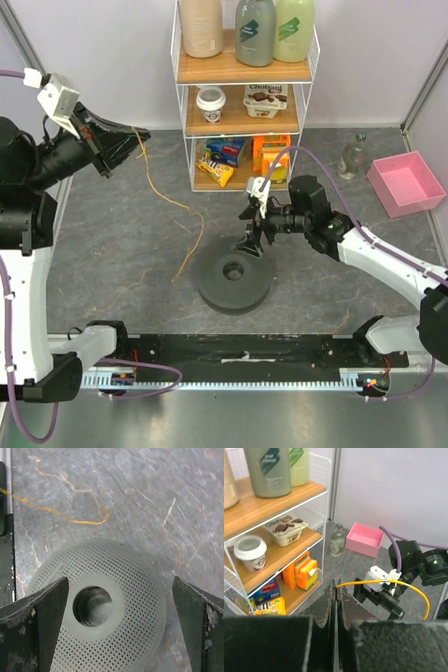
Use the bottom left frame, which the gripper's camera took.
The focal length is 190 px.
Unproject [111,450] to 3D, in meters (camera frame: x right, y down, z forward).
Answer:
(-0.001, -0.252, 0.440)

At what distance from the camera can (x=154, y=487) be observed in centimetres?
39.0

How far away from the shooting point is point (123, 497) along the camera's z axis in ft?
1.284

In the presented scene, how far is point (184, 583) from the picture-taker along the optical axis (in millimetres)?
125

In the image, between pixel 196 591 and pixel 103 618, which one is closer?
pixel 196 591

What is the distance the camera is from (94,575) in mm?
274

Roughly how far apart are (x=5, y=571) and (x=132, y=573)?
0.251 m

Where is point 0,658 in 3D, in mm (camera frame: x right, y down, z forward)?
(-39, 35, 70)

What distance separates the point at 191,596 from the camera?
0.109 meters

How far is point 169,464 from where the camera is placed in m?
0.404

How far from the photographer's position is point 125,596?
25.8 cm

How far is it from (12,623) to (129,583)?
0.646ft

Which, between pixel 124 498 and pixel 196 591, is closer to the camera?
pixel 196 591

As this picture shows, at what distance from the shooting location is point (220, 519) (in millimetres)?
347

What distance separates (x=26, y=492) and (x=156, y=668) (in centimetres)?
42.9

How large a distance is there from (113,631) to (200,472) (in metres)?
0.358

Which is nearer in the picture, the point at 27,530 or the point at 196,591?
the point at 196,591

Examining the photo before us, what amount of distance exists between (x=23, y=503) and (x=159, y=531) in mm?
296

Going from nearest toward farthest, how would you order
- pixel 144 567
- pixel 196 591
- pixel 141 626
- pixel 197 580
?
pixel 196 591 < pixel 141 626 < pixel 144 567 < pixel 197 580

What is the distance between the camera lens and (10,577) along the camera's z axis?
0.365 metres

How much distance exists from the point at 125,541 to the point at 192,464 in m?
0.227

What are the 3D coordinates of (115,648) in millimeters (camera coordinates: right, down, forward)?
(4, 110, 237)

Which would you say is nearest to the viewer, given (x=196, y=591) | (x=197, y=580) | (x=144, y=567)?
(x=196, y=591)
